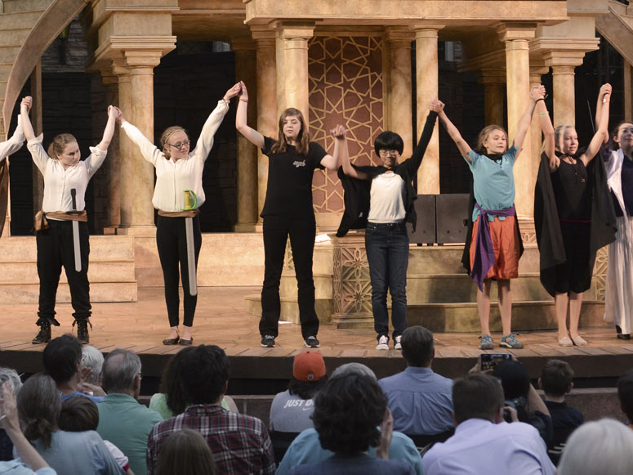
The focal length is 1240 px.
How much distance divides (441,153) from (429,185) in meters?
6.71

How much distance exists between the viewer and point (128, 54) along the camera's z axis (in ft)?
36.9

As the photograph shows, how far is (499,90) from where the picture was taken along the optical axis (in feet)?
44.6

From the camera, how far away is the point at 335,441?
3214 millimetres

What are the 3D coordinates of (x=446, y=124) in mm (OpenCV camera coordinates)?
(716, -622, 6796)

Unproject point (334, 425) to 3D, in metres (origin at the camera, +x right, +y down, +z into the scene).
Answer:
(0.05, 0.49, 3.21)

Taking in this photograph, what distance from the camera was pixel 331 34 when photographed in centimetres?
1106

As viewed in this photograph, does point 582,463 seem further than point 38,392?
No

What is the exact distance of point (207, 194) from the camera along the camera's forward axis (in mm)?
17320

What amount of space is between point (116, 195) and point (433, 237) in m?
6.02

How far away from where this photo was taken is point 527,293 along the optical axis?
318 inches

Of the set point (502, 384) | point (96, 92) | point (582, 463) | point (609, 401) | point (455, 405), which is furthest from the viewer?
point (96, 92)

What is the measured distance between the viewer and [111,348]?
6.79 m

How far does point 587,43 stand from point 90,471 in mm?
9296

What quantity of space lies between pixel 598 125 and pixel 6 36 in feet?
22.8

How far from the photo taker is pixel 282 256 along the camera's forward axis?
7054 millimetres

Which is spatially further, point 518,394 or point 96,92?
point 96,92

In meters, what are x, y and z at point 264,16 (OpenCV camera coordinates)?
(-0.38, -1.59, 8.97)

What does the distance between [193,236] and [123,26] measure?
462cm

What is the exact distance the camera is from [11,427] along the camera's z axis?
3.45m

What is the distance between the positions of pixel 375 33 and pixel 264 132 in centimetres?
148

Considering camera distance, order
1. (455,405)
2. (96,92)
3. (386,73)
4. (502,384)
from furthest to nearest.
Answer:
(96,92), (386,73), (502,384), (455,405)

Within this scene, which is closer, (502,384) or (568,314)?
(502,384)
